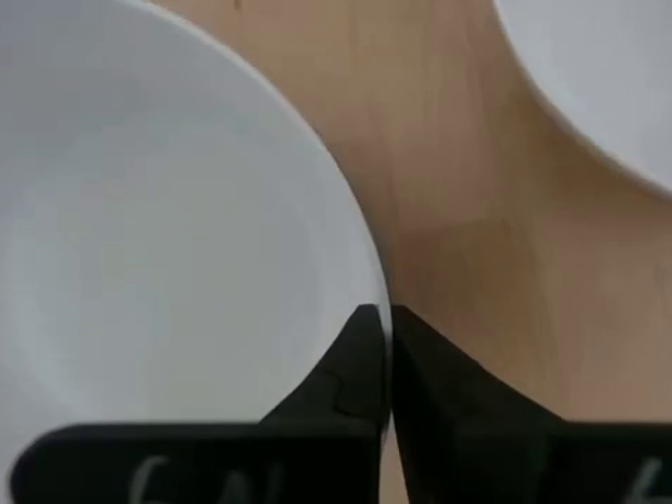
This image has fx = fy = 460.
[request] What depth does the camera see point (34, 272) at?
[reply] Approx. 14.6cm.
[request] Along the viewing direction, how far away is point (602, 107)?
[reply] Approx. 13.8cm.
[request] Of point (349, 73) and point (73, 123), which lies nearer to the camera?
[reply] Point (73, 123).
[request] how about point (84, 181), is it farther than 6cm from the camera
[reply] Yep.
